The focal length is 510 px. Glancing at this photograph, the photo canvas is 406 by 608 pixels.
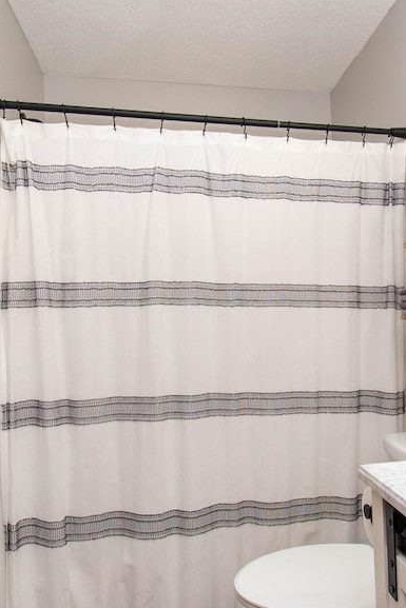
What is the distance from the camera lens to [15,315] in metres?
1.77

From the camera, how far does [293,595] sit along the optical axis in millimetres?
1327

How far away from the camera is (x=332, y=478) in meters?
1.88

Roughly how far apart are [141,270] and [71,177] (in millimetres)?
393

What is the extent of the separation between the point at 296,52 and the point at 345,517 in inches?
82.7

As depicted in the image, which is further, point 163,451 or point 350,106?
point 350,106

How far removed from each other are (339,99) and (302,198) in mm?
1158

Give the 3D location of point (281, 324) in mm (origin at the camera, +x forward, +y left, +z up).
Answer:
(1862, -294, -75)

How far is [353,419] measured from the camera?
6.17 feet

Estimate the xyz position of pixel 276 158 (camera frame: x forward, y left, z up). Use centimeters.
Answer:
(188, -28, 54)

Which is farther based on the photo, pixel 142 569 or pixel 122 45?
pixel 122 45

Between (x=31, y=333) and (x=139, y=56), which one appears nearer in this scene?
(x=31, y=333)

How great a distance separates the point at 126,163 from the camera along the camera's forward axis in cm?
182

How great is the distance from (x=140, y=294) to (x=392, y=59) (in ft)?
4.64

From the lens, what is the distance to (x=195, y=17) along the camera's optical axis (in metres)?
2.17

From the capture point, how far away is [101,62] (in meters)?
2.59

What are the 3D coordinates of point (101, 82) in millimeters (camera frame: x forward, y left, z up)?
(2765, 524, 1169)

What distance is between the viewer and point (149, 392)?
71.0 inches

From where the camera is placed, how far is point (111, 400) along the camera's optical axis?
1797 mm

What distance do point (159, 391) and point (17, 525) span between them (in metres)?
0.64

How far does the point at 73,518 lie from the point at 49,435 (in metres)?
0.31
